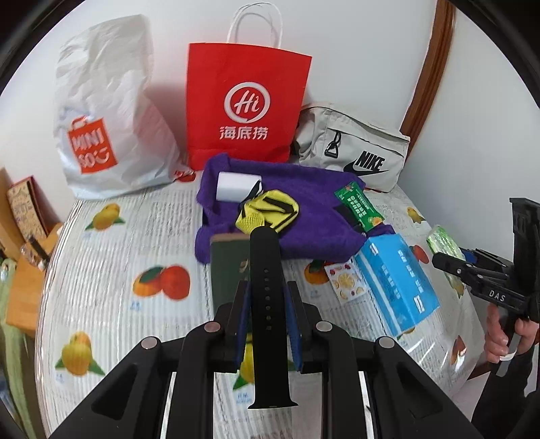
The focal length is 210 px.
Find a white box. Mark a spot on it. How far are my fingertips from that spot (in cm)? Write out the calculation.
Where the fingertips would meet: at (266, 288), depth ≈ 13.1 cm
White box: at (236, 185), depth ≈ 34.9 cm
Ahead = object depth - fingertip depth = 34.9 - 13.1 = 21.8 cm
Right of the fingertips ≈ -5.2 cm
Down from the fingertips ≈ -11.9 cm
Distance = sqrt(ahead^2 + right^2 + down^2) = sqrt(21.8^2 + (-5.2)^2 + (-11.9)^2) = 25.4 cm
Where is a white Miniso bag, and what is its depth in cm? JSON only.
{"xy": [111, 114], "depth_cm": 19.5}
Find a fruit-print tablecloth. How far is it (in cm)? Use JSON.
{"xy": [118, 270], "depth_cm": 24.3}
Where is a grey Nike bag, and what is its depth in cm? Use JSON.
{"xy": [354, 152], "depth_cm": 42.6}
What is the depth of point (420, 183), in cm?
59.8
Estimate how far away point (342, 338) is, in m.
0.066
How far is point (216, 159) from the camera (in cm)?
37.9
